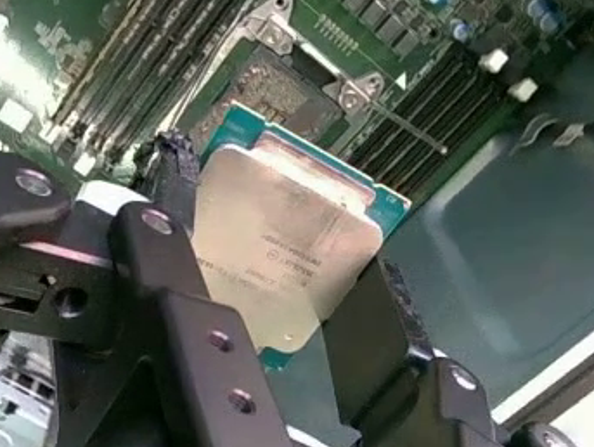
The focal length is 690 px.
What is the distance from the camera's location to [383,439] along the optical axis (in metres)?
0.12

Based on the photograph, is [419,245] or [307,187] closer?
[307,187]

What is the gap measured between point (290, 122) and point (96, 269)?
237mm

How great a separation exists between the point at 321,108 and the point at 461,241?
0.09 m

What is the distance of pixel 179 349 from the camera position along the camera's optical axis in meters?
0.08

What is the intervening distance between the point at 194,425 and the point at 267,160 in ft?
0.26

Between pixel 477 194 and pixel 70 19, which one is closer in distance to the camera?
pixel 70 19

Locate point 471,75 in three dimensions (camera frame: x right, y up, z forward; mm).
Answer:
(79, 67, 330)

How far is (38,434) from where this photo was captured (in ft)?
0.98

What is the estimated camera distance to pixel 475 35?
32.4 cm

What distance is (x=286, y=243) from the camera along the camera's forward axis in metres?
0.15

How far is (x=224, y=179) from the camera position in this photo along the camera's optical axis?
0.14 meters

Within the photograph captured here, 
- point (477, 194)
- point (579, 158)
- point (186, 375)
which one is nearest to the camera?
point (186, 375)

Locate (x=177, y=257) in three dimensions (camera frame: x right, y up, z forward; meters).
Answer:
(-0.019, -0.005, 0.107)

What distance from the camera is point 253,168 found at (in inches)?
5.60

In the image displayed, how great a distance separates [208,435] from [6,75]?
283mm

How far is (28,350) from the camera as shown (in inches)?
15.52

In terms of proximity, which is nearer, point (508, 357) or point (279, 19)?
point (508, 357)

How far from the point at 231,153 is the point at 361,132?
0.21 m

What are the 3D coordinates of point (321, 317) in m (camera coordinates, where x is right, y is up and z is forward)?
(0.005, -0.022, 0.161)

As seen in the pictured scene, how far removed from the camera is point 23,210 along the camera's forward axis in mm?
97

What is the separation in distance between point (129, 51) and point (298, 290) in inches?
7.56

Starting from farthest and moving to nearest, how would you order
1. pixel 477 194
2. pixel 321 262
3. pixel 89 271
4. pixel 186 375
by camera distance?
1. pixel 477 194
2. pixel 321 262
3. pixel 89 271
4. pixel 186 375
